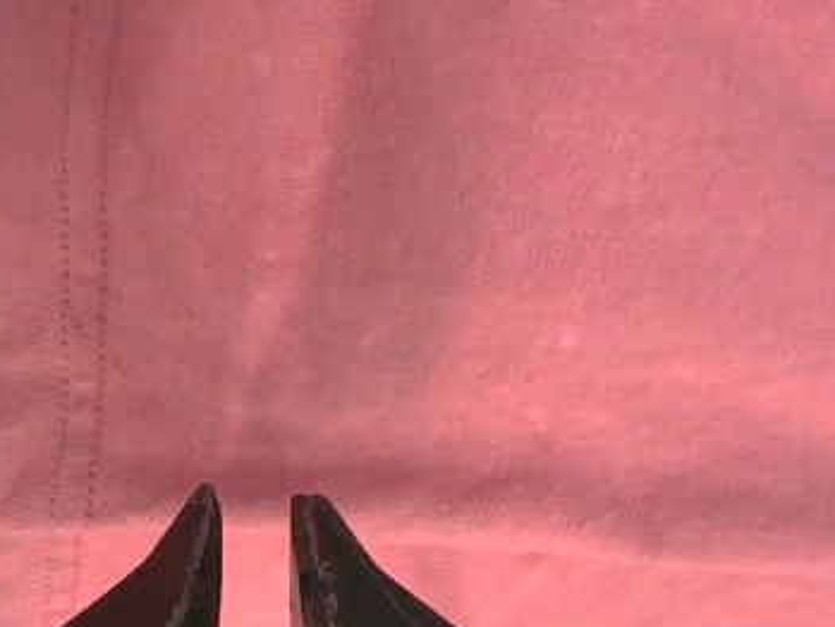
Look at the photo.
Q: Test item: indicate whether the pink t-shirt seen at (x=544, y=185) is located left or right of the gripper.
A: right
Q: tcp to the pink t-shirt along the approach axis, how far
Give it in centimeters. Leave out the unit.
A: 3.6
